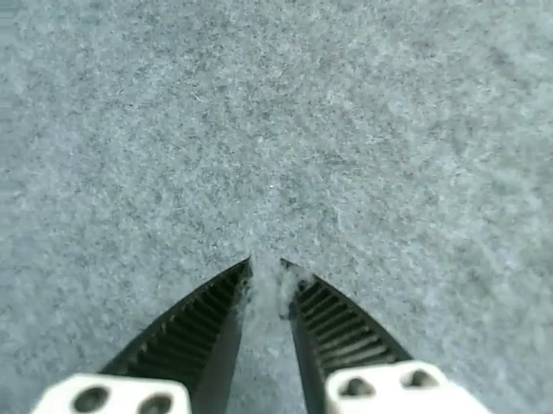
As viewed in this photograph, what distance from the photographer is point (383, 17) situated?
153 mm

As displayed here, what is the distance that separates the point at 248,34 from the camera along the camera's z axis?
0.16 meters

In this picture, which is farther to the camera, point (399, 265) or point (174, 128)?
point (174, 128)

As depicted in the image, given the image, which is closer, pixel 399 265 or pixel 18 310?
pixel 399 265

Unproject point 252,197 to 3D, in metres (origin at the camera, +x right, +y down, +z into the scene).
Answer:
(-0.009, -0.003, 0.144)

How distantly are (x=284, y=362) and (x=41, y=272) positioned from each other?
10.1cm

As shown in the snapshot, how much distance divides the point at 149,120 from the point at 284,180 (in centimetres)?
6.2

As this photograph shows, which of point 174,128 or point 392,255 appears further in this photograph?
point 174,128

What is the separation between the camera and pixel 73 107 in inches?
6.56

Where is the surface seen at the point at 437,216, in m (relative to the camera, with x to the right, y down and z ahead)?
(0.054, 0.003, 0.132)

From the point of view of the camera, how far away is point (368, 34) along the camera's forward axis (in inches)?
5.97

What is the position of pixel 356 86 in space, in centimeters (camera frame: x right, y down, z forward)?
(3.0, -4.5, 14.6)

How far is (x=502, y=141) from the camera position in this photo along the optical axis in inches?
5.51

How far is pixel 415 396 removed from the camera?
7.2 centimetres

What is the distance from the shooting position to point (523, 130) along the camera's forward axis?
0.14 meters

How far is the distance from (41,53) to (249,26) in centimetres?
9.6

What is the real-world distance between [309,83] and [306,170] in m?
0.04

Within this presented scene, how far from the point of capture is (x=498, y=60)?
14.6 centimetres

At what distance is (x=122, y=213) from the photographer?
0.499 ft

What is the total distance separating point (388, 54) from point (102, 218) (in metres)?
0.13
